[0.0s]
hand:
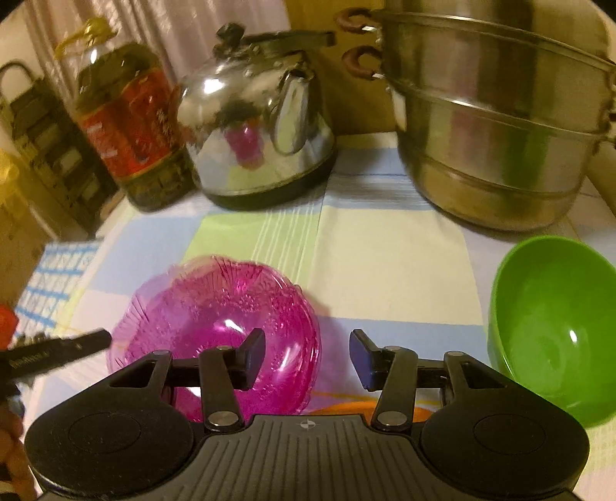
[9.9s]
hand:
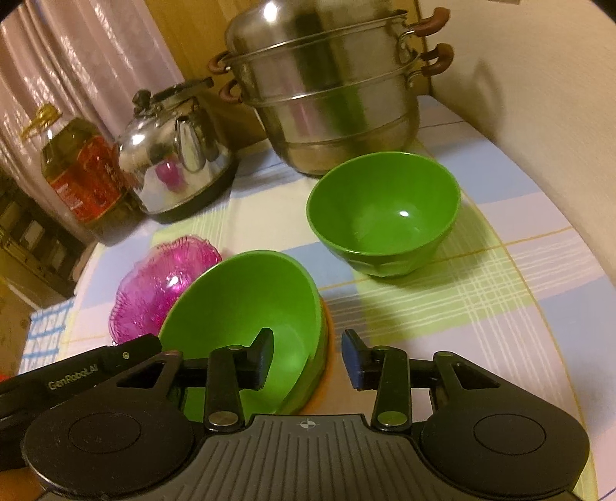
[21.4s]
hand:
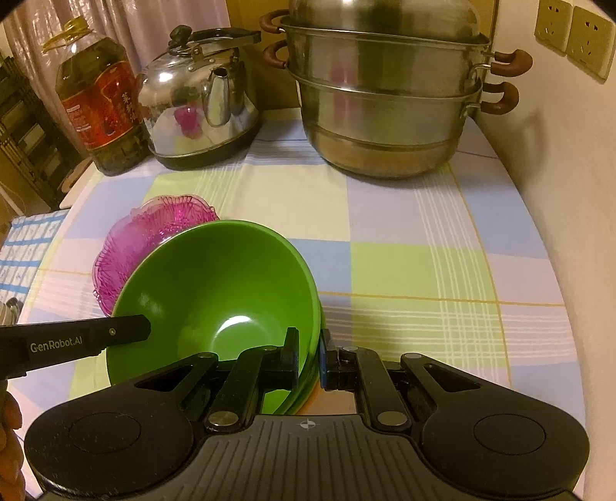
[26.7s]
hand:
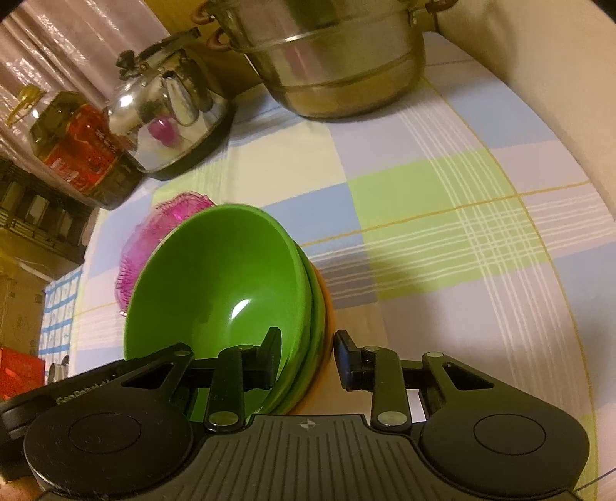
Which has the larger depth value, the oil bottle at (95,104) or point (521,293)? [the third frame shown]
The oil bottle at (95,104).

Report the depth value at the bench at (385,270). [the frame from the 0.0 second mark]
Around 28.4cm.

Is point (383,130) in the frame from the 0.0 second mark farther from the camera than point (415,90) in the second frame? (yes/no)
Yes.

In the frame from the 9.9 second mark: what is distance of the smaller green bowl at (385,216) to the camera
Around 32.8cm.

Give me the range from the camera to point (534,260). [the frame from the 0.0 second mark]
Around 17.5cm.

